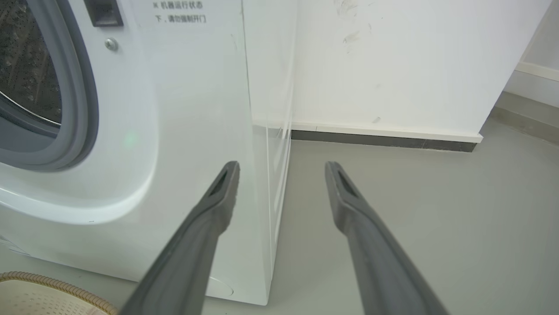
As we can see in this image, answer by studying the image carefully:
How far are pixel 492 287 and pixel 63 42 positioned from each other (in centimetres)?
76.5

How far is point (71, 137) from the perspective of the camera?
21.5cm

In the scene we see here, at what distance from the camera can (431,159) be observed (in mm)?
773

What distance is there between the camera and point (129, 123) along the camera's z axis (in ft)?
0.65

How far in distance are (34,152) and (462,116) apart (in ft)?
3.43

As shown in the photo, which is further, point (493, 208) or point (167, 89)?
point (493, 208)

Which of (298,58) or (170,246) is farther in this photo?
(298,58)

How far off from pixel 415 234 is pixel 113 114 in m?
0.64

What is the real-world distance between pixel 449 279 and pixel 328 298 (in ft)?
0.87

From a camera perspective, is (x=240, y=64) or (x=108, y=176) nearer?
(x=240, y=64)

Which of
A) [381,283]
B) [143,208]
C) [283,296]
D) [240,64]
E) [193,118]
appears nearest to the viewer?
[381,283]

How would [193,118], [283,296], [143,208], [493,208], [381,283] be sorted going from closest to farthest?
[381,283]
[193,118]
[143,208]
[283,296]
[493,208]

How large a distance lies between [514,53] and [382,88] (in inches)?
14.74

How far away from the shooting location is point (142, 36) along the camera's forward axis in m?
0.13

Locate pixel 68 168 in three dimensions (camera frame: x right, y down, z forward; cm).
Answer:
(-25.6, 1.3, 25.5)

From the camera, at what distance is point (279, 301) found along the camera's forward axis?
43.1cm

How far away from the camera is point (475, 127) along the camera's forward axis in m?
0.74

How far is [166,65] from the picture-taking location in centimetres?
13.8

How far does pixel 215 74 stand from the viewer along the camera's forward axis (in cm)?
13.8

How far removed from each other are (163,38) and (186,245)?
12.2 centimetres

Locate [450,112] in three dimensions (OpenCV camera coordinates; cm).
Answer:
(57.9, -15.2, 72.4)

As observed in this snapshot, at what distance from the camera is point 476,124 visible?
734 millimetres

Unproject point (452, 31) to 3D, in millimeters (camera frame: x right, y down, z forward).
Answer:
(486, -355, 591)
